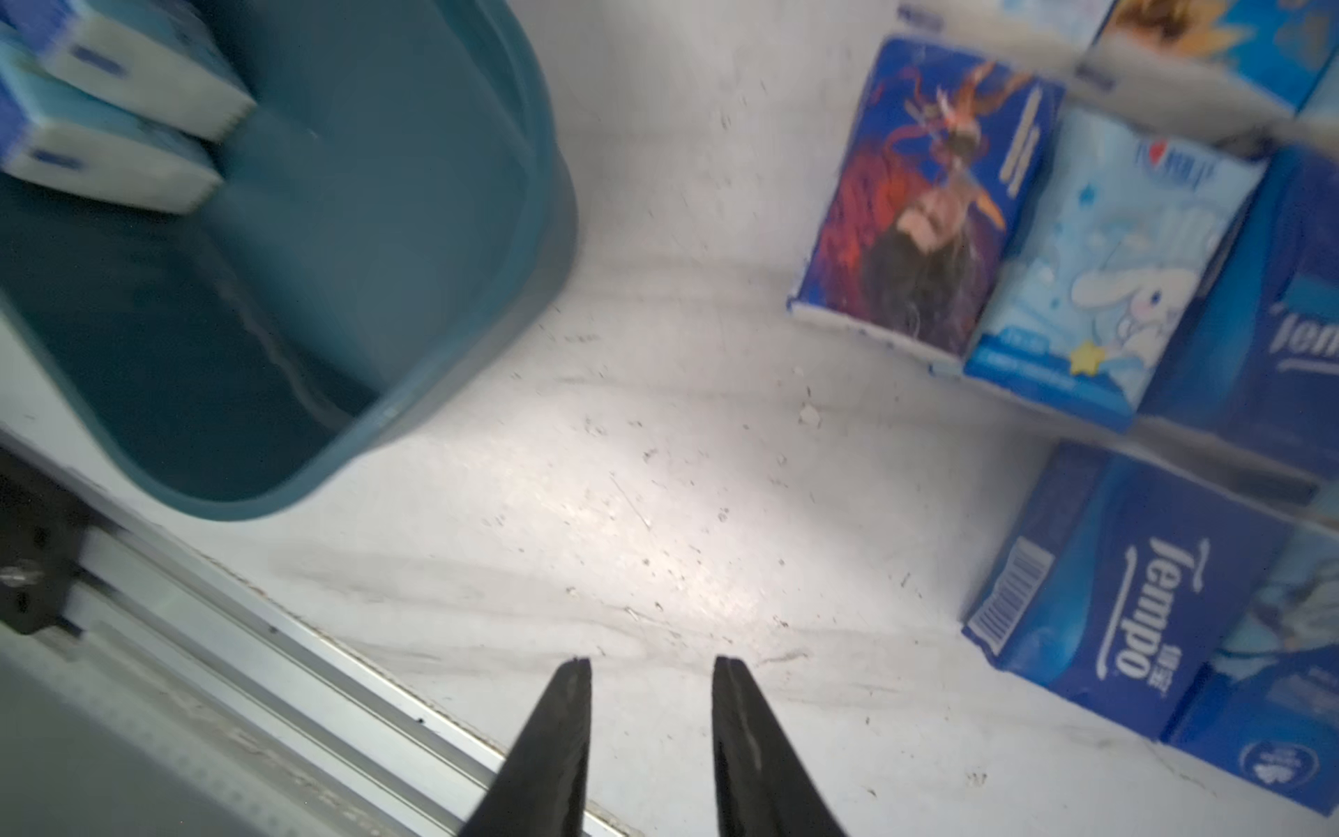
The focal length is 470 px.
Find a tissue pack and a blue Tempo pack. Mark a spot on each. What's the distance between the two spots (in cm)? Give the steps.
Tissue pack: at (132, 50), depth ≈ 15.1 cm
Blue Tempo pack: at (1137, 556), depth ≈ 13.7 cm
Gap across the image ≈ 34.3 cm
Depth gap = 15.1 - 13.7 = 1.4 cm
Straight-line distance = √(gap across the image² + depth gap²) = √(34.3² + 1.4²) = 34.3 cm
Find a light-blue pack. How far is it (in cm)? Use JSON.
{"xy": [1137, 201], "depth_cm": 12.6}
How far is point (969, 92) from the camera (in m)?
0.13
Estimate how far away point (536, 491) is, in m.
0.19
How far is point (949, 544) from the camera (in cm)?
17.2
